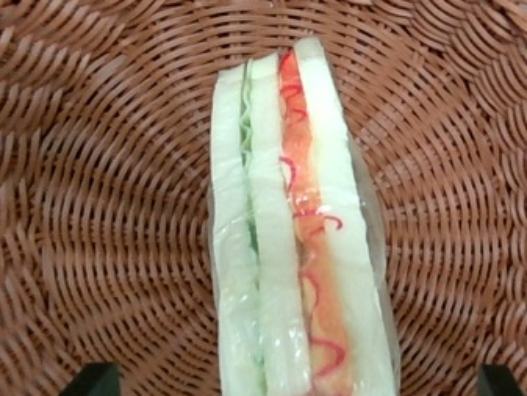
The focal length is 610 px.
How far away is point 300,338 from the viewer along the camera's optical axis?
0.172 metres

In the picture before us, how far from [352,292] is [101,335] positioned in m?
0.160

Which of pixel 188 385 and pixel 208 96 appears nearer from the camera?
pixel 208 96

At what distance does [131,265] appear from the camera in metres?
0.287

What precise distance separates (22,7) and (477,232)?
20.8 cm

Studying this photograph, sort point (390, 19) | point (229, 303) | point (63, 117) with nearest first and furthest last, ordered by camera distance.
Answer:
point (229, 303)
point (390, 19)
point (63, 117)

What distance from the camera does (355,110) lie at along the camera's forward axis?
0.261 metres

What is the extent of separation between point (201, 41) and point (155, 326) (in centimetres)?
13.1

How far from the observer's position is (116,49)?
27.4cm

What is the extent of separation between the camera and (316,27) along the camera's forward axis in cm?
26.2

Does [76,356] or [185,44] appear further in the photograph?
[76,356]

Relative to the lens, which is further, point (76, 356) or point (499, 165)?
point (76, 356)

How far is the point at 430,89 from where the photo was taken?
259mm

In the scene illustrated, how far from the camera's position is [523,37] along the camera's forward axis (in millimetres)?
216

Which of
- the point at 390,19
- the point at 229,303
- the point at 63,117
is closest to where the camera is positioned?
the point at 229,303

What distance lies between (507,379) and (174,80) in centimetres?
19.1

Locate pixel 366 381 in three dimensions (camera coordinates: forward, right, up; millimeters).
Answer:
(168, 29, -51)

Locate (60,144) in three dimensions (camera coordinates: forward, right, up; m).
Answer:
(0.285, -0.089, 0.024)

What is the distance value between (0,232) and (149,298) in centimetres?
7.0

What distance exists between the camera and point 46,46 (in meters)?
0.258

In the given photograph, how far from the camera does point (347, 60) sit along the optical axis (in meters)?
0.262

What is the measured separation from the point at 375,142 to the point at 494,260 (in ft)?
0.255

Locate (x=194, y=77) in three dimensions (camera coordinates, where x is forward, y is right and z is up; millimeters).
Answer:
(270, -29, 53)
